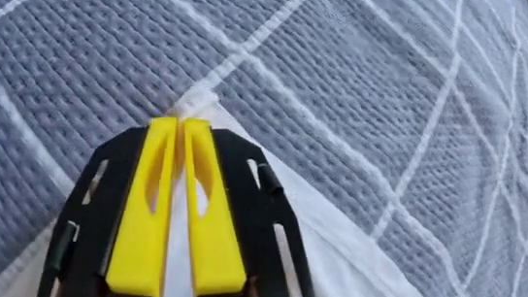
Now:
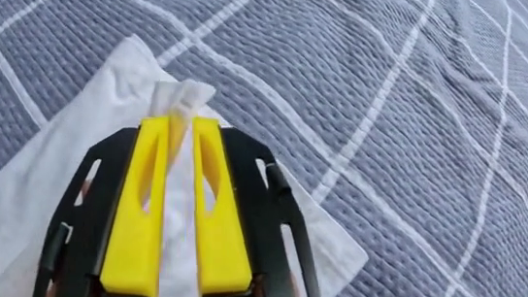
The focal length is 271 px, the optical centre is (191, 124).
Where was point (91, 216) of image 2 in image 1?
on the gripper
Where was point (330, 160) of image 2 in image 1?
[458, 294]
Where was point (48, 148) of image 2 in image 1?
out of view
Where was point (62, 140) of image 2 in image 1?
out of view
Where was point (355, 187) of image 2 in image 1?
out of view
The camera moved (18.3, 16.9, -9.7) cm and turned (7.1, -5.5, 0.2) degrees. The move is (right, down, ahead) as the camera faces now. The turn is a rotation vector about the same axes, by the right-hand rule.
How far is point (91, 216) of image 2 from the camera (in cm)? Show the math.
In image 1: it moves with the camera, so can't triangulate
Estimated depth ≈ 7.4 cm
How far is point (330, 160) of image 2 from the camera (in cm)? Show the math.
In image 1: (458, 294)
Lens distortion: too large to triangulate
Estimated depth ≈ 21.5 cm
